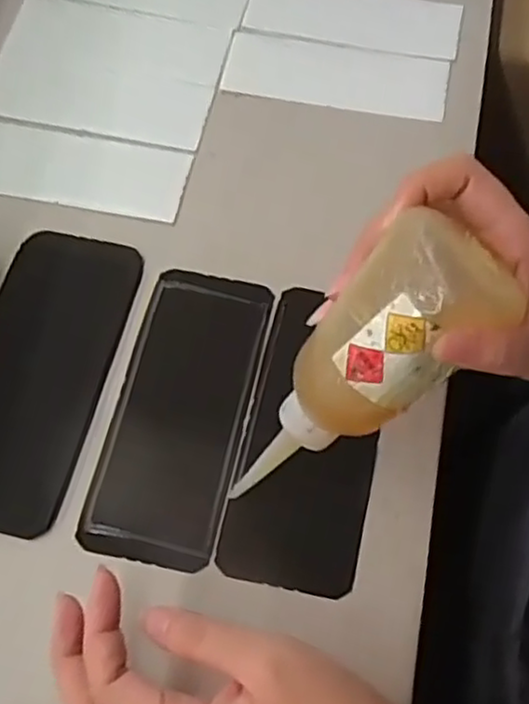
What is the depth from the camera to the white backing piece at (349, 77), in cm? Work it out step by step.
Edge pixels: (226, 61), (446, 92)
Physical size parallel to the image plane: about 15.1 cm
Apparent size = sqrt((446 - 226)^2 + (92 - 61)^2) = 222 px
Focal length: about 700 px
Depth = focal length * physical size / apparent size = 700 * 15.1 / 222 = 47.6 cm
